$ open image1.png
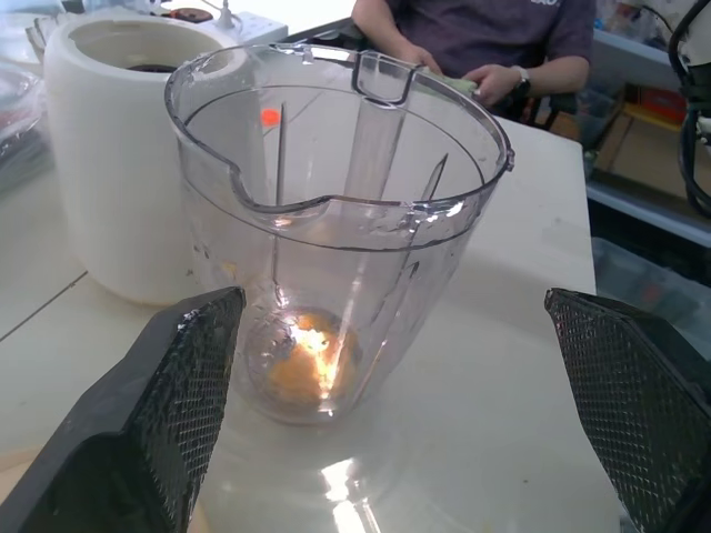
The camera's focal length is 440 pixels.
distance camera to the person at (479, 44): 97.4 cm.
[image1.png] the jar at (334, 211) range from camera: 11.7 cm.
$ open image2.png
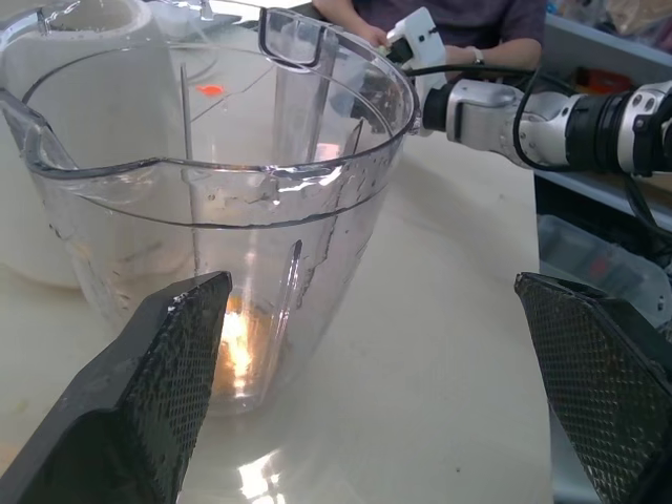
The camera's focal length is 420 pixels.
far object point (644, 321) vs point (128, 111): Point (128, 111).
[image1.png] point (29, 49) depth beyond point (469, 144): 28.9 cm.
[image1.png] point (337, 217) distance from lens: 11.9 cm.
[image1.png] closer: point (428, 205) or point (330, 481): Point (428, 205).
